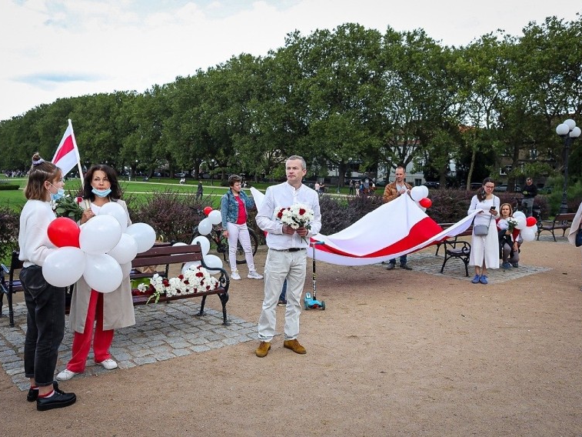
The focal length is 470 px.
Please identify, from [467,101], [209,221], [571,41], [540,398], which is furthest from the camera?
[467,101]

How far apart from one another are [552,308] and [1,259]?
10.1 metres

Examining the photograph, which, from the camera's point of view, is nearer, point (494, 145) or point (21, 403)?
point (21, 403)

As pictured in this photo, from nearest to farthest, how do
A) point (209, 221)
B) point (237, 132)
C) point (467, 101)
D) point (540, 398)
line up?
point (540, 398)
point (209, 221)
point (467, 101)
point (237, 132)

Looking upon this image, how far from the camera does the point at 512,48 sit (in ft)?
109

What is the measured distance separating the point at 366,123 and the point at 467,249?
29.1 metres

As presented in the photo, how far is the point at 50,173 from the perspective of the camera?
11.7 feet

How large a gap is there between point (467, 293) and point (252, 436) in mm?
5600

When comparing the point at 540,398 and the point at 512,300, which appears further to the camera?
the point at 512,300

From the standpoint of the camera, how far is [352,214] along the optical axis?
13.7 meters

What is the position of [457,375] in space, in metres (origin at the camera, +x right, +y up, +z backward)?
(1.58, -1.48, -4.48)

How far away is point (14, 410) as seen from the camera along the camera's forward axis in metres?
3.64

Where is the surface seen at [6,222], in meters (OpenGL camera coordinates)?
(-5.59, -0.08, -9.07)

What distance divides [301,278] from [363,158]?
35.3m

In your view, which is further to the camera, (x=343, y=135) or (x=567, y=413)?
(x=343, y=135)

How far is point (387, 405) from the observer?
3.82 meters

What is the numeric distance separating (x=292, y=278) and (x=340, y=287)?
352 cm

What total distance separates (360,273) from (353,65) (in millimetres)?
30548

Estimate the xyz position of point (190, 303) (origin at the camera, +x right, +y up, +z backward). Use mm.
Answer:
(-1504, -1268, -6950)

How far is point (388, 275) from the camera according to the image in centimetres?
935

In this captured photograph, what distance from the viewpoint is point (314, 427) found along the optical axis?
11.3ft

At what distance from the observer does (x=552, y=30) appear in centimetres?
3146

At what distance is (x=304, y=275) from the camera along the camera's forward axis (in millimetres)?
4934
